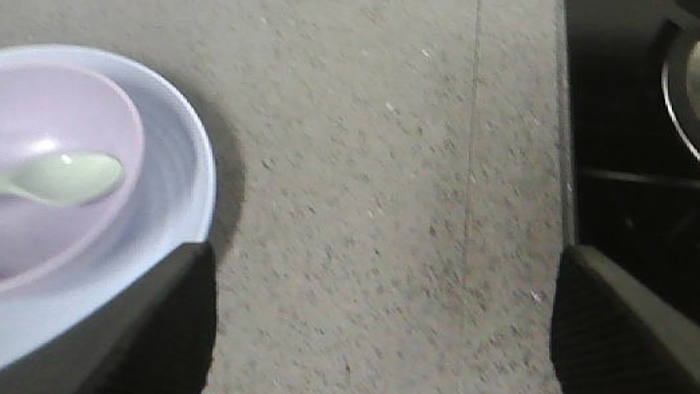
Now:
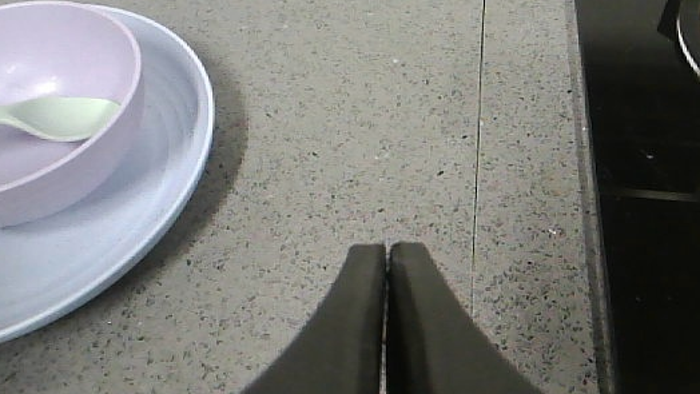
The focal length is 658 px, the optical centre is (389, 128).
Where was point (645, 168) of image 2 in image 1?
[627, 237]
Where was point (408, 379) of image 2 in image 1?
on the gripper
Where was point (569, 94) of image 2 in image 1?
[558, 151]
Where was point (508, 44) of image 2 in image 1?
[500, 93]
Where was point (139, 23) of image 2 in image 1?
[137, 72]
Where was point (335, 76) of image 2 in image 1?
[332, 125]
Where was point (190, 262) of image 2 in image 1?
hidden
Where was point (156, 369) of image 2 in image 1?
out of view
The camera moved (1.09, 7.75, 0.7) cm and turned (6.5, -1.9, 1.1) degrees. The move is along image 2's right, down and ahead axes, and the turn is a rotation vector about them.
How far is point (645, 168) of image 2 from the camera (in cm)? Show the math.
Match in image 1: (627, 237)
Lens distortion: small
Without the rotation = (627, 237) rotated by (-6.5, 1.9, -1.1) degrees = (661, 312)
Parallax in y = 312 - 168 = 144 px
Pixels from centre = 312 - 128 = 184 px
Depth = (focal length * move down - pixels from centre * move ahead) / parallax = (658 * 7.75 - 184 * 0.7) / 144 = (5099.5 - 128.8) / 144 = 4970.7 / 144 = 34.5 cm
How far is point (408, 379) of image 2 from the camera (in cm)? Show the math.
Match in image 1: it moves with the camera, so can't triangulate
Depth ≈ 8.2 cm
